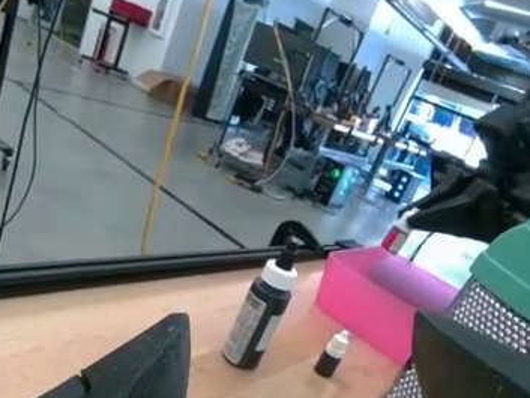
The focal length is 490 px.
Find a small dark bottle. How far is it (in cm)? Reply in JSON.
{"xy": [271, 290], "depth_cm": 39.6}
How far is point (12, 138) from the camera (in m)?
3.002
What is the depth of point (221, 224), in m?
3.356
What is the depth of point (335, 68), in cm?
457.9
